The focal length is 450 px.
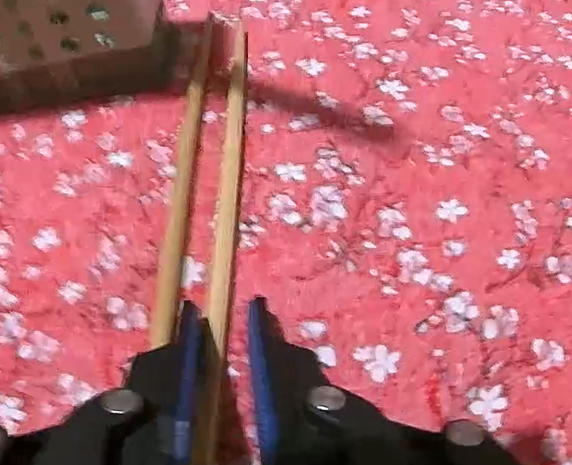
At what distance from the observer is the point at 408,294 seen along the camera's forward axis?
136mm

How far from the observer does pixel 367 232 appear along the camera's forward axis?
14.9cm

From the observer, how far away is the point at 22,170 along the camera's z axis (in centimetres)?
17.3

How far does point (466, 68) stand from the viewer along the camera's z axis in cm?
19.4

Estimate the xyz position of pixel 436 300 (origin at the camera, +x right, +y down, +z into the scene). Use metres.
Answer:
(0.047, 0.022, 0.134)

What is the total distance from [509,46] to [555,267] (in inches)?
5.21

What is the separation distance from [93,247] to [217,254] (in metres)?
0.047

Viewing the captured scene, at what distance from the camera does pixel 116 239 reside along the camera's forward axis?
0.152m

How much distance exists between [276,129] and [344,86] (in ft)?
0.132

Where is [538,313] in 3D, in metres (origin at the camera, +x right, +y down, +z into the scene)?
(0.083, 0.027, 0.129)

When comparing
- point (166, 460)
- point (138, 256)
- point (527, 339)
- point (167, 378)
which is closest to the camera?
point (166, 460)

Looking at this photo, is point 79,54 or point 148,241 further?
point 79,54

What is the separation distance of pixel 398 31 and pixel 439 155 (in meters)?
0.087

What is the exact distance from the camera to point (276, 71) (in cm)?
19.7

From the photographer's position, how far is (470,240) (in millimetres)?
145

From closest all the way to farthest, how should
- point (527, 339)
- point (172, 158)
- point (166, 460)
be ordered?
point (166, 460)
point (527, 339)
point (172, 158)

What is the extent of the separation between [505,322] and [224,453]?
9.2 cm

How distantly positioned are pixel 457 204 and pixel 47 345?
14.9 cm

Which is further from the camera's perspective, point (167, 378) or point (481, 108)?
point (481, 108)

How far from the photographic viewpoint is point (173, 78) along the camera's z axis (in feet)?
0.656

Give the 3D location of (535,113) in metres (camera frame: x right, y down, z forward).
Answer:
(0.115, -0.051, 0.177)

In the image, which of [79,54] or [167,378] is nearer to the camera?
[167,378]

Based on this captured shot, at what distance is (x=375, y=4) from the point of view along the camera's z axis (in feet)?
0.749
